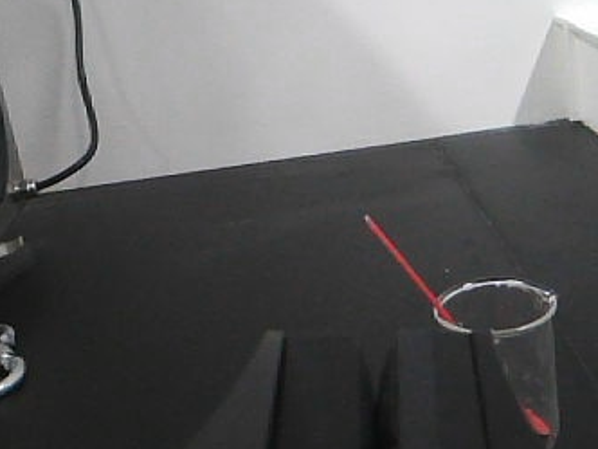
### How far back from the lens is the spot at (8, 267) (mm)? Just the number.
759

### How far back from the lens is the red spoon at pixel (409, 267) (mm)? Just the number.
645

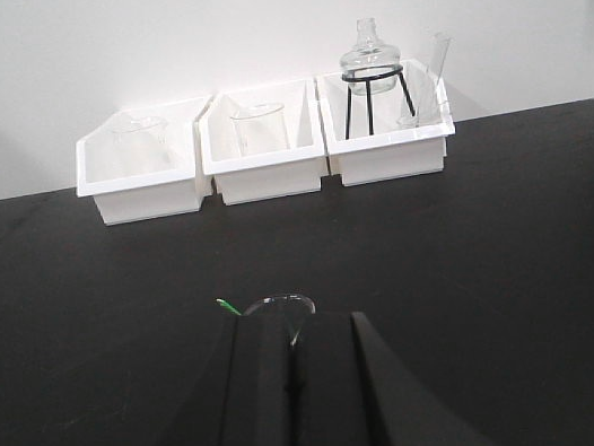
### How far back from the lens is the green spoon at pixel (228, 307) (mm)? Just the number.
492

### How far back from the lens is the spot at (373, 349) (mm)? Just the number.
102

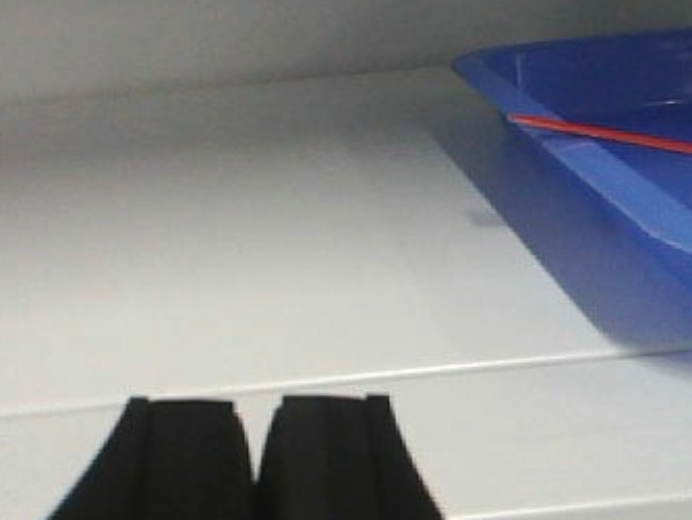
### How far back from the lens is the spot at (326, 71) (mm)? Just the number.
580

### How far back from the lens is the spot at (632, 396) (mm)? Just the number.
235

